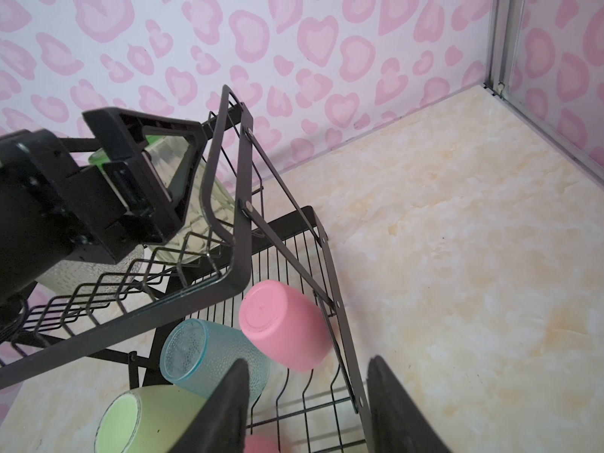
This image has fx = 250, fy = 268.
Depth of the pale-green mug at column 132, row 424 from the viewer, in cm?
24.9 cm or so.
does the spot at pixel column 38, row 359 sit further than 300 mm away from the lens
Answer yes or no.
no
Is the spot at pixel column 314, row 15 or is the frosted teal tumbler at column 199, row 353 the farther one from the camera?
The farther one is the spot at pixel column 314, row 15.
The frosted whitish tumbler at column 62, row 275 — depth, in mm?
It's 218 mm away.
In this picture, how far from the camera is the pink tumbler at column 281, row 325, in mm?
Roughly 243 mm.
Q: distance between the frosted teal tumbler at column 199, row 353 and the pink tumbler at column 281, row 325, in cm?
Straight line: 8.6 cm.
